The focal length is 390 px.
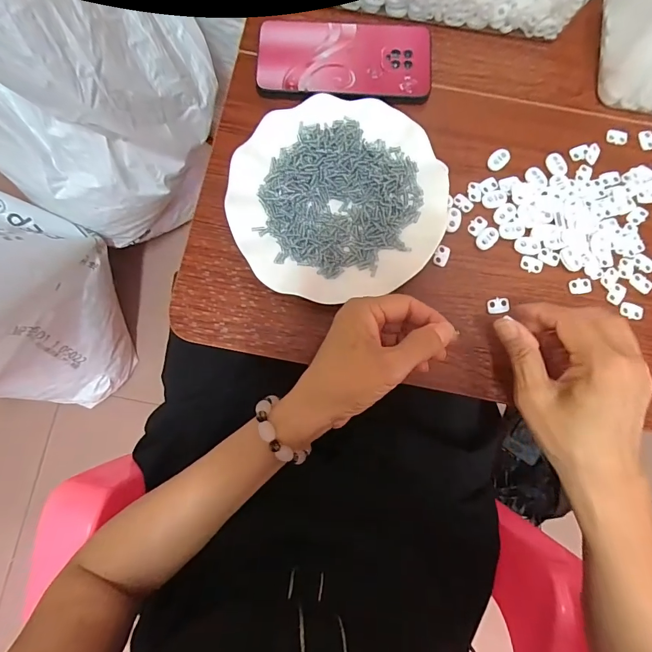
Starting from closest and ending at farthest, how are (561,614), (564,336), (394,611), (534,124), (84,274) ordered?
(564,336)
(561,614)
(534,124)
(394,611)
(84,274)

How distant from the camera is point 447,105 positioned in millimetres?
377

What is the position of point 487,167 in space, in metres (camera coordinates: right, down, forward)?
(0.151, -0.149, 0.367)

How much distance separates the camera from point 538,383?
274 mm

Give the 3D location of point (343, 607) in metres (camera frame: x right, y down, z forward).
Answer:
(0.018, 0.290, 0.404)

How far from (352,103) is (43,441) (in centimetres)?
85.5

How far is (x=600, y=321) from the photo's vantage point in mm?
275

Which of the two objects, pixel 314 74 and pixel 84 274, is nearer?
pixel 314 74

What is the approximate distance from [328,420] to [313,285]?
117 mm

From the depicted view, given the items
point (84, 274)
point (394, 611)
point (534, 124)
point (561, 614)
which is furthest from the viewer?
point (84, 274)

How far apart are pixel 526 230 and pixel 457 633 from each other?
0.41 metres

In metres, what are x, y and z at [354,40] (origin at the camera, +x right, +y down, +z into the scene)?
(0.027, -0.274, 0.377)

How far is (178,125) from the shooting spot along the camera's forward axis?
0.64 meters

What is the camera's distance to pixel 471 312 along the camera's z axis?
0.35 meters

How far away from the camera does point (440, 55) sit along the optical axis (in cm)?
38.8

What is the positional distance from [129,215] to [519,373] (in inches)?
25.84

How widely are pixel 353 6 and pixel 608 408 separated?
16.74 inches

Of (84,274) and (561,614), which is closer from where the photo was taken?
(561,614)

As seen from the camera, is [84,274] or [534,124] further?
[84,274]

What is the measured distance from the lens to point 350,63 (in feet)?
1.23

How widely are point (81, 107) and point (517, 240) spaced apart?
0.56m

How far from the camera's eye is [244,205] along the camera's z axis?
0.34 meters

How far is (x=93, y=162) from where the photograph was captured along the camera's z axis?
0.61m
